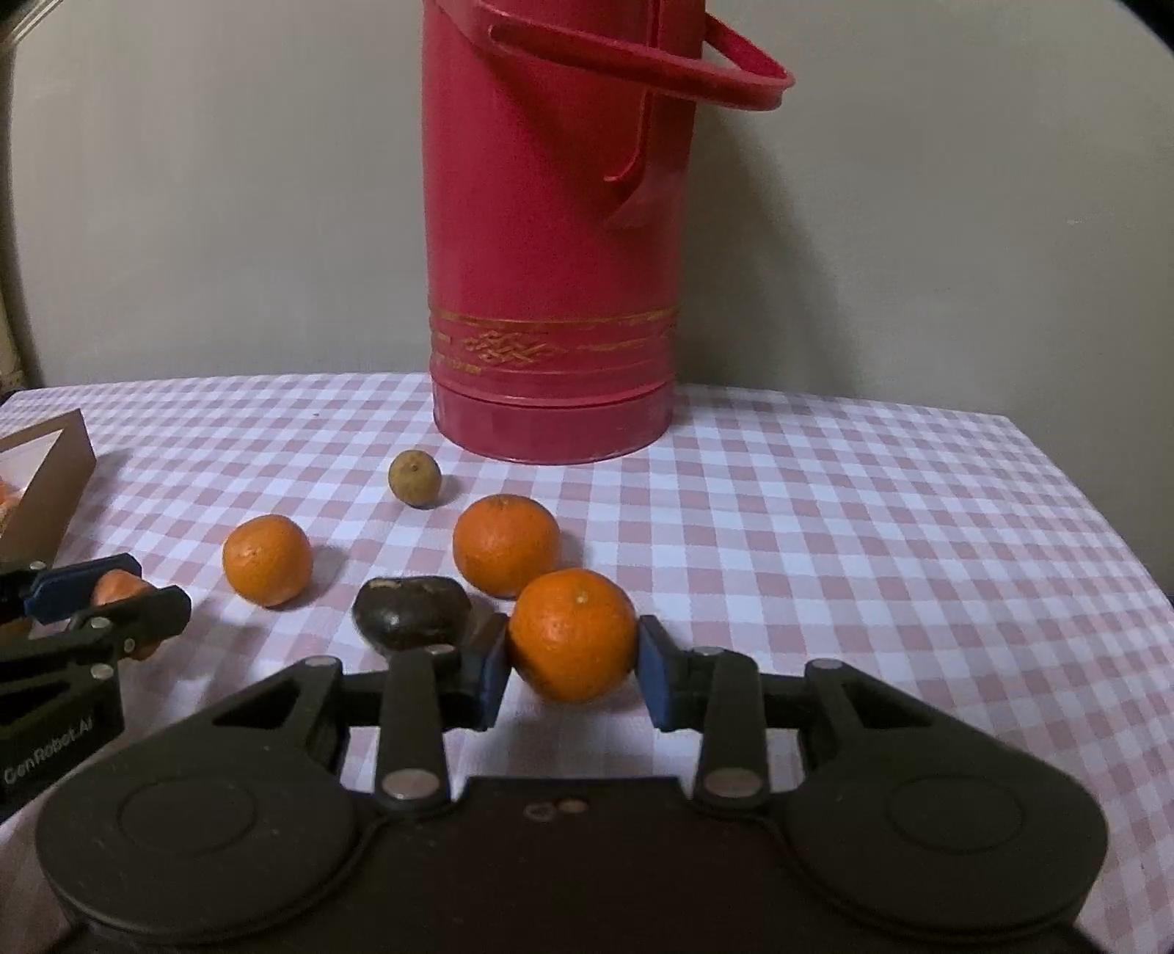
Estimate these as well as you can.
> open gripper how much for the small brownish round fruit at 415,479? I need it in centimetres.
Around 2.8 centimetres across.
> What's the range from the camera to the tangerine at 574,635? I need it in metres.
I'd estimate 0.125 metres.
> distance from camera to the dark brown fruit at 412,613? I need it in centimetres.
It's 16.5 centimetres away.
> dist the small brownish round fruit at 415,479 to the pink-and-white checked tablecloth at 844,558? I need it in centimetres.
It comes to 20.3 centimetres.
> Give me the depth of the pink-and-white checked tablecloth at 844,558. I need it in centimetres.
Estimated at 23.1 centimetres.
